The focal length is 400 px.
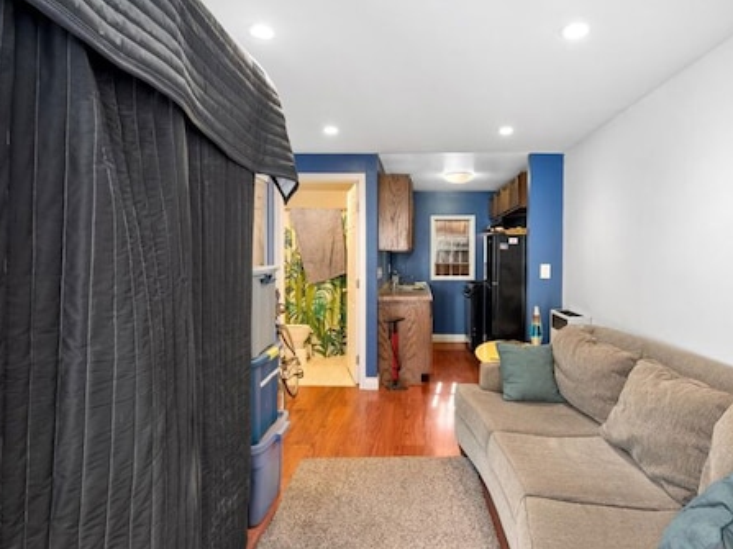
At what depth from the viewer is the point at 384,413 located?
3597 mm

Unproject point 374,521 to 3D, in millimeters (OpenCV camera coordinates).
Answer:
(69, 1234, 2148)

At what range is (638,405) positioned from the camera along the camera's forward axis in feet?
5.58

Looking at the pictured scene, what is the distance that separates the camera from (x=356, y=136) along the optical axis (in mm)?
3501

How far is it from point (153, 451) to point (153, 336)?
0.75ft

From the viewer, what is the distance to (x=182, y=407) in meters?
1.11

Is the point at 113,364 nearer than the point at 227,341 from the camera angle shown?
Yes

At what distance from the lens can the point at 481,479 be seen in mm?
2417

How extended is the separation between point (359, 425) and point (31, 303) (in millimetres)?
2927

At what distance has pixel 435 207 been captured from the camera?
611 centimetres

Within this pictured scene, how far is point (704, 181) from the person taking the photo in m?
1.76

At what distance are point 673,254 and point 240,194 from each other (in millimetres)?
2206

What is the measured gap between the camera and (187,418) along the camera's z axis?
45.5 inches

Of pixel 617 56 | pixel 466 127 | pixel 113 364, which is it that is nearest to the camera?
pixel 113 364

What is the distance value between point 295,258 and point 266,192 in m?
3.23

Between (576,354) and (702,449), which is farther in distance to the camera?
(576,354)

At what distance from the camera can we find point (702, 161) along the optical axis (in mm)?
1765

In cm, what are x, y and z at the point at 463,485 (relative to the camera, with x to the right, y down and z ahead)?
(59, 122, 240)

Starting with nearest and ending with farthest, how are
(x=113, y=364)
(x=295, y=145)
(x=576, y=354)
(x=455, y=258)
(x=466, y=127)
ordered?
(x=113, y=364)
(x=576, y=354)
(x=466, y=127)
(x=295, y=145)
(x=455, y=258)

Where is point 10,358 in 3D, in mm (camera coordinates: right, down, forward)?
(-533, 122, 716)

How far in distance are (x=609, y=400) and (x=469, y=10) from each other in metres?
2.01

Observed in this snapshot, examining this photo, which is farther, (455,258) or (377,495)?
(455,258)

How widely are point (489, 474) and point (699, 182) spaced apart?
5.95 feet
